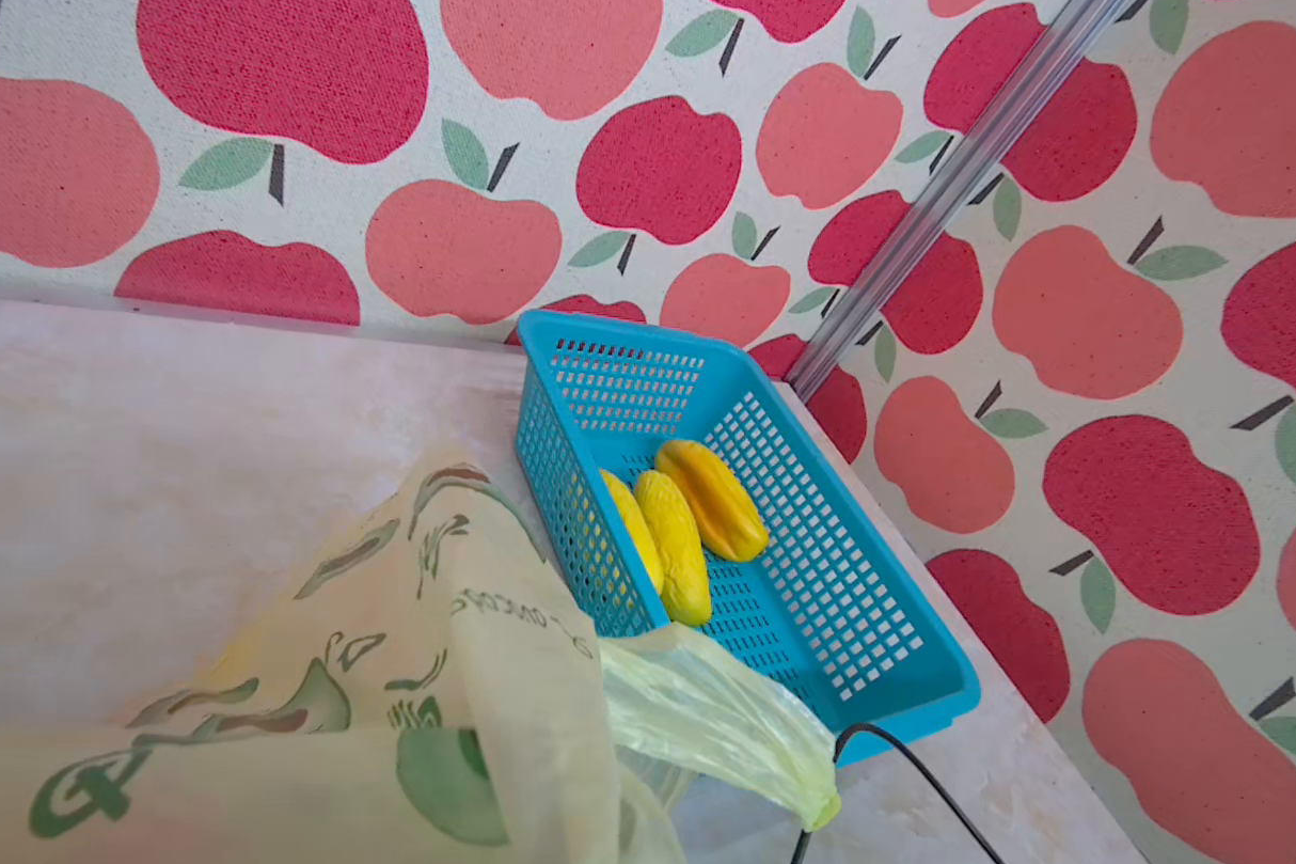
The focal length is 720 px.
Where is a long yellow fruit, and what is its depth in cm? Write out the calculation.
Position in the image: (727, 518)
Edge pixels: (676, 440), (752, 560)
Apparent size = sqrt((752 - 676)^2 + (560 - 440)^2) = 142 px
Real size: about 11.6 cm
Depth = focal length * real size / apparent size = 720 * 11.6 / 142 = 58.8 cm
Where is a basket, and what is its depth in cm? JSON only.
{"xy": [827, 621], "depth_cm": 57.5}
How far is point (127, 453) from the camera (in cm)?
43.2
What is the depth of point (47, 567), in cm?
36.8
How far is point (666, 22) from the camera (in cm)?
58.6
